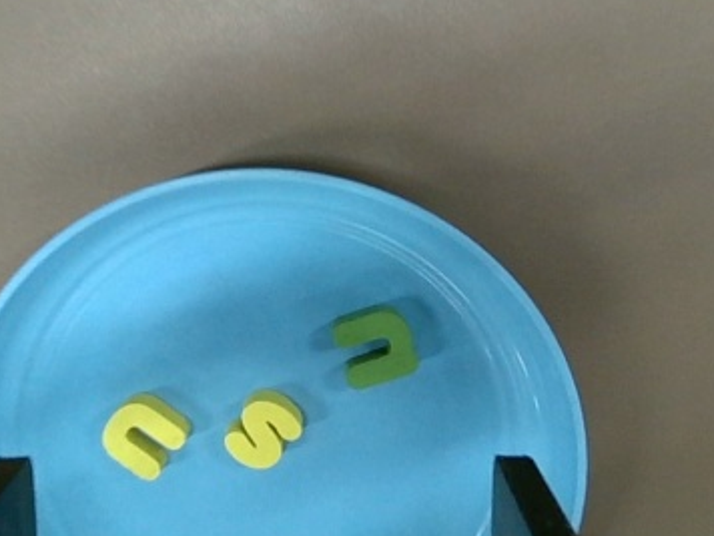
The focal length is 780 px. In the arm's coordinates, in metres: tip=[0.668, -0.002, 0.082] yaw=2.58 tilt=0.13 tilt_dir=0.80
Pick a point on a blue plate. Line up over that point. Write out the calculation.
Blue plate: pixel (199, 292)
Spot straight below the gripper: (289, 319)
Error right in the picture: about -0.027 m
Error up in the picture: about 0.009 m
Picture right, in the arm's axes = (cos(yaw), sin(yaw)) = (cos(2.58), sin(2.58)) = (-0.846, 0.533)
Picture up, in the arm's axes = (-sin(yaw), cos(yaw)) = (-0.533, -0.846)
Move = error right * picture right + error up * picture up = -0.027 * (-0.846, 0.533) + 0.009 * (-0.533, -0.846) = (0.018, -0.022) m
New position = tip + move = (0.668, -0.002) + (0.018, -0.022) = (0.686, -0.024) m
Distance to move = sqrt(0.018^2 + (-0.022)^2) = 0.028 m
Lined up to begin with (within 0.02 m)? 0.028 >= 0.02, so no
